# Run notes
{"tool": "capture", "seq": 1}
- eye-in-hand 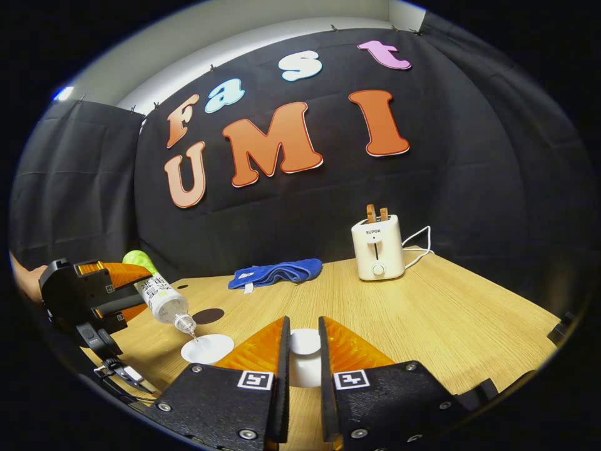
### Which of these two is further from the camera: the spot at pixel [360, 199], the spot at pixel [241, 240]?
spot at pixel [241, 240]

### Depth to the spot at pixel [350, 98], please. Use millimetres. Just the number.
554

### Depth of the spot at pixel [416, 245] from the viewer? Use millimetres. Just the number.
598

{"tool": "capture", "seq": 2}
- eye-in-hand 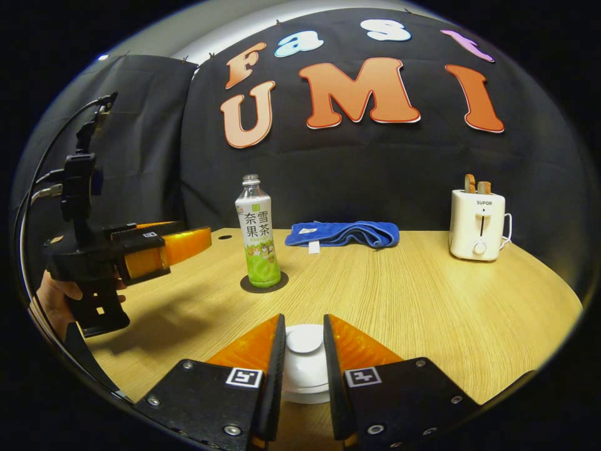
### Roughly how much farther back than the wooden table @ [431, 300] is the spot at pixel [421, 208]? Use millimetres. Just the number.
303

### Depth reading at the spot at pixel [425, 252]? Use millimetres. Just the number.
391

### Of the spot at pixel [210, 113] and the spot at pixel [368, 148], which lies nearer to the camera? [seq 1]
spot at pixel [368, 148]

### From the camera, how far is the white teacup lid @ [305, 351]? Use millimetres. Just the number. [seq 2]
101

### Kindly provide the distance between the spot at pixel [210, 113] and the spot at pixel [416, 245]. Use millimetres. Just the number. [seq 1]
1120

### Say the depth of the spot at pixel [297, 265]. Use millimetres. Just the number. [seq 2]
417

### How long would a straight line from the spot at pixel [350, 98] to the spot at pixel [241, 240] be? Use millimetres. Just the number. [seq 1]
734

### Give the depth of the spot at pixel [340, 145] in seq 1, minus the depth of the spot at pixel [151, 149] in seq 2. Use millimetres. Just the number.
-147

